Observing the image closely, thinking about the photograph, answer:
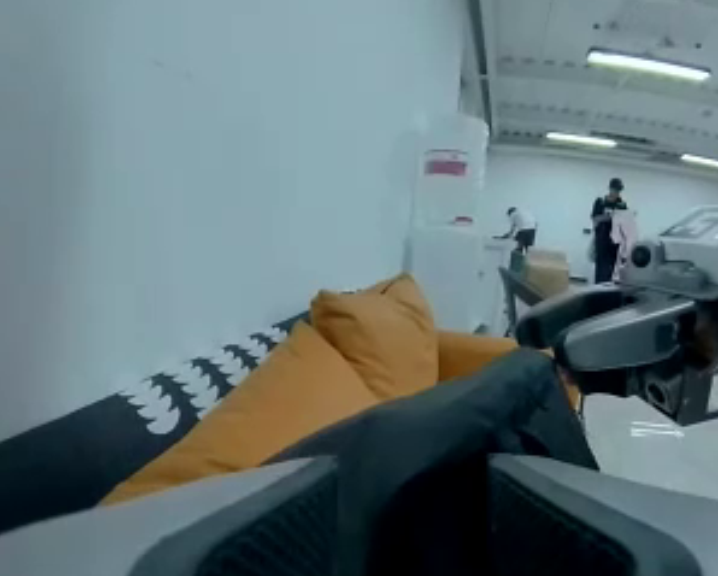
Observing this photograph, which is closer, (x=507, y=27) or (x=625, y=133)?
(x=507, y=27)

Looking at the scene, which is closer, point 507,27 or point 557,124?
point 507,27

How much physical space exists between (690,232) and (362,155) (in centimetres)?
86.3

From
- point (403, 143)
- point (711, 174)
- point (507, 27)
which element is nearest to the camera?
point (403, 143)

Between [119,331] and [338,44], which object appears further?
[338,44]

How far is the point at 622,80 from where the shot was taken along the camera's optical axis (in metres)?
2.945

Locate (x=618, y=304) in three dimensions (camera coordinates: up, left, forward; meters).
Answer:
(-0.014, -0.205, 0.246)

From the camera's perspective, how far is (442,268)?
4.649 ft

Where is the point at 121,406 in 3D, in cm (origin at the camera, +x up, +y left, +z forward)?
(-12.5, 25.9, 36.0)

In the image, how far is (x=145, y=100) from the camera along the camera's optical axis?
36.4 cm

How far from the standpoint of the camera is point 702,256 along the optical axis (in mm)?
189

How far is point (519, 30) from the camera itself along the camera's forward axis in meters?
2.777

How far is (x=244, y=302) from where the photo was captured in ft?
1.947

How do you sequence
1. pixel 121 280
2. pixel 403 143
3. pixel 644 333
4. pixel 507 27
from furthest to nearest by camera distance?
pixel 507 27
pixel 403 143
pixel 121 280
pixel 644 333

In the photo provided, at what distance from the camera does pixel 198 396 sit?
1.419 feet

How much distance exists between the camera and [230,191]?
1.727ft

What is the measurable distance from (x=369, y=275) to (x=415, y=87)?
2.774 ft

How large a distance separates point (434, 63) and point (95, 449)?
6.391ft

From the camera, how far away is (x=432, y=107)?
1.691 m

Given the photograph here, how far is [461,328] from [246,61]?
1197mm

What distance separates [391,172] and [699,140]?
525.5cm

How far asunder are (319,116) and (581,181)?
4.782m

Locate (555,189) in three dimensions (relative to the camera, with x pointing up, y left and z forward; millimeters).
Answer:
(1357, -2622, 4374)
